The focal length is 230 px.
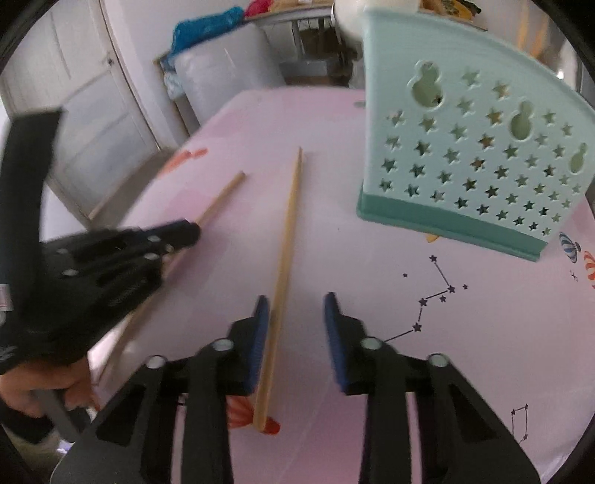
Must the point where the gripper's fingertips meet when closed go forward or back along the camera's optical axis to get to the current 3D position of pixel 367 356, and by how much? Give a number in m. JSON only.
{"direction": "back", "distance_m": 0.062}

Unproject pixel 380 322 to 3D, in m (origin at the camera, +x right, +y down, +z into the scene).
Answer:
(0.054, 0.047, 0.130)

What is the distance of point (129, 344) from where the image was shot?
0.448ft

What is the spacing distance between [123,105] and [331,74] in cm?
140.3

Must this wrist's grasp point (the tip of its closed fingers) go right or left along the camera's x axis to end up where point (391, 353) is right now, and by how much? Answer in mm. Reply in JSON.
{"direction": "right", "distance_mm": 32}

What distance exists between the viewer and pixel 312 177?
0.698 feet

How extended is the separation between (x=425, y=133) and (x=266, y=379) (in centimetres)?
16.9

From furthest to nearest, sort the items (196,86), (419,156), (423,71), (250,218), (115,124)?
(115,124)
(196,86)
(250,218)
(419,156)
(423,71)

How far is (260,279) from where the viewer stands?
15.8 cm

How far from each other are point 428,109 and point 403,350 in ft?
0.457

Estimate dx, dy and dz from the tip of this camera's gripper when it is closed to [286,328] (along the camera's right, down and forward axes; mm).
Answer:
(-6, 15, 7)

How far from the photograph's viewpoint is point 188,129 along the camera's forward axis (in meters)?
1.321

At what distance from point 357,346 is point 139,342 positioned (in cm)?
16.2

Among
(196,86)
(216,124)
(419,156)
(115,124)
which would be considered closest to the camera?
(419,156)

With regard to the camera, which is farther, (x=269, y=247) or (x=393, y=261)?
(x=269, y=247)

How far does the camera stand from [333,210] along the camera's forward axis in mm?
186

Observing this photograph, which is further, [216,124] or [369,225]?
[216,124]

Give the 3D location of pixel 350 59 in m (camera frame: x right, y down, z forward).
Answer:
(0.351, -1.164, 1.043)

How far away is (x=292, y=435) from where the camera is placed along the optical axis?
0.097 metres

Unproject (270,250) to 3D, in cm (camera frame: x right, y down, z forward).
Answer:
(-1.8, 0.3, 17.1)

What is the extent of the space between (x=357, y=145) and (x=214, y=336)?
23.8 centimetres

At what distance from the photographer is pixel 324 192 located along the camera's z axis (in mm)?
199

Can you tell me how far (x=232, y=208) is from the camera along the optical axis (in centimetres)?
20.3

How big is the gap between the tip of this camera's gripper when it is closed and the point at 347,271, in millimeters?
47

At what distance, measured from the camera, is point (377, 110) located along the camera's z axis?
106 mm

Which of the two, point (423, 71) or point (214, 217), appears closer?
point (423, 71)

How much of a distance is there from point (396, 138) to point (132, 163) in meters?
1.848
